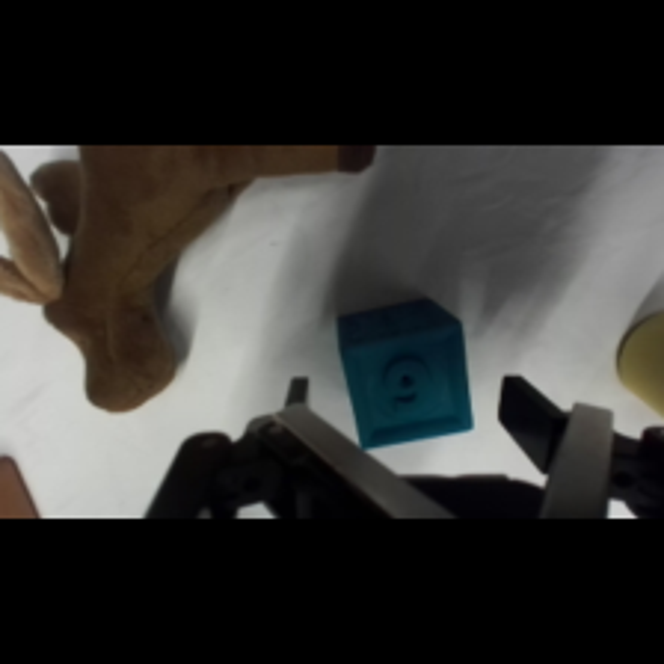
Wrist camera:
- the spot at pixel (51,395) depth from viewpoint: 22 centimeters
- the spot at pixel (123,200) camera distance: 14 centimeters
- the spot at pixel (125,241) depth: 15 centimeters
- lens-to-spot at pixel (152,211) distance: 15 centimeters
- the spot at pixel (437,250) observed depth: 20 centimeters
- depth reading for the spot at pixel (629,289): 21 centimeters
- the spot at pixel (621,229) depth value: 20 centimeters
